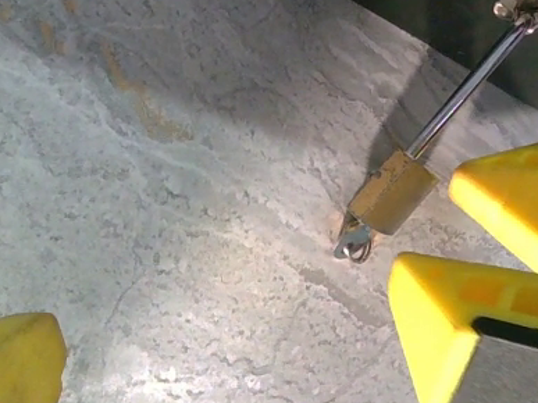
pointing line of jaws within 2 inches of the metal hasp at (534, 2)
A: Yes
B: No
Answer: B: No
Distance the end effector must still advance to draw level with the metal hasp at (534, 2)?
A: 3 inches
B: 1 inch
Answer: A: 3 inches
